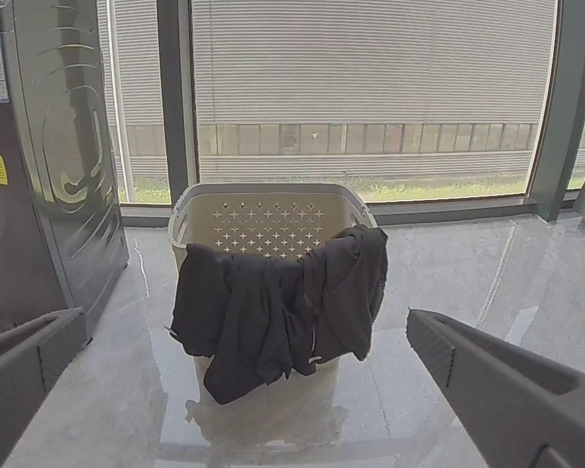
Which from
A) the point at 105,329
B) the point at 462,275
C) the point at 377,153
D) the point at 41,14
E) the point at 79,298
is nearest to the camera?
the point at 41,14

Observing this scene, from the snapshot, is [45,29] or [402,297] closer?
[45,29]

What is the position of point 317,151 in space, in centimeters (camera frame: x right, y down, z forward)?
(9.3, -29.0, 120.8)

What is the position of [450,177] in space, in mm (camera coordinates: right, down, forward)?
(639, -204, 1342)

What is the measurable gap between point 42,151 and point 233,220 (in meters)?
0.454

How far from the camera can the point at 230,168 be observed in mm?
1209

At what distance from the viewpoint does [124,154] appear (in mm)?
1113

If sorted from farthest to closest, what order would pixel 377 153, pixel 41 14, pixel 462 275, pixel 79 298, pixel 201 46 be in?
pixel 377 153, pixel 462 275, pixel 201 46, pixel 79 298, pixel 41 14

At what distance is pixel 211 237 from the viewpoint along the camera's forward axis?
0.836m

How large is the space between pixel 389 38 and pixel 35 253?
1163mm

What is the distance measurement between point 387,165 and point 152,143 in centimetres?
86.3

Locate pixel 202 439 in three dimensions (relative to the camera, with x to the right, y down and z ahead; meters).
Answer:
(-0.158, 0.409, 0.635)

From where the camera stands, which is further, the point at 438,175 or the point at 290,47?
the point at 438,175

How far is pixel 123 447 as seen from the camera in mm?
591

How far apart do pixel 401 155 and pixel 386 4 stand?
1.793 feet

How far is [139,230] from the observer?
1.221 m

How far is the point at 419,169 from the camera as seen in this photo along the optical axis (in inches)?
51.25

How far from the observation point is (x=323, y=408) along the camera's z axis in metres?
0.719

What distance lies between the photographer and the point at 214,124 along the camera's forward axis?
3.637ft

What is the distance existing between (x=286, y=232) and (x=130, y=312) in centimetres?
47.2

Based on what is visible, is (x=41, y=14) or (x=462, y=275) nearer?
(x=41, y=14)

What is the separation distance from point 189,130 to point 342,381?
0.826 m

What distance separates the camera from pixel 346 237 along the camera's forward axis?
59.5cm
